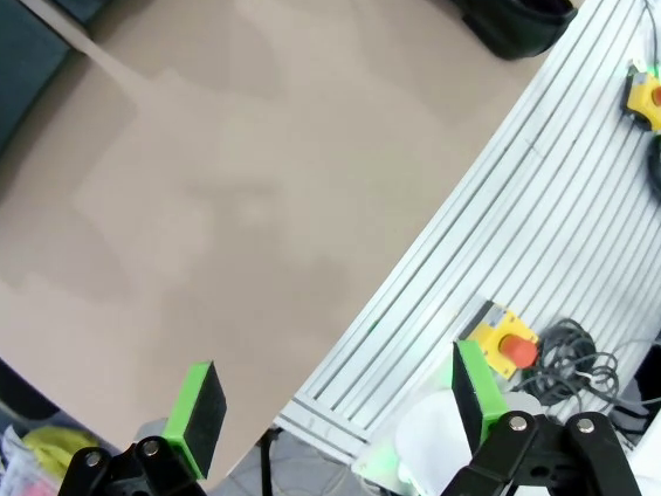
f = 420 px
farther object (the spot at pixel [197, 105] | the spot at pixel [534, 351]): The spot at pixel [534, 351]
less depth (the spot at pixel [601, 417] vs the spot at pixel [132, 181]): The spot at pixel [601, 417]
distance camera to the spot at pixel [49, 119]: 0.319 metres
camera range to the spot at pixel [211, 97]: 0.347 metres
estimated depth of the spot at pixel [54, 165]: 0.326 metres
the spot at pixel [211, 97] / the spot at pixel [197, 105] distance: 0.014 metres
d(the spot at pixel [534, 351], the spot at pixel [601, 417]): 0.450 metres
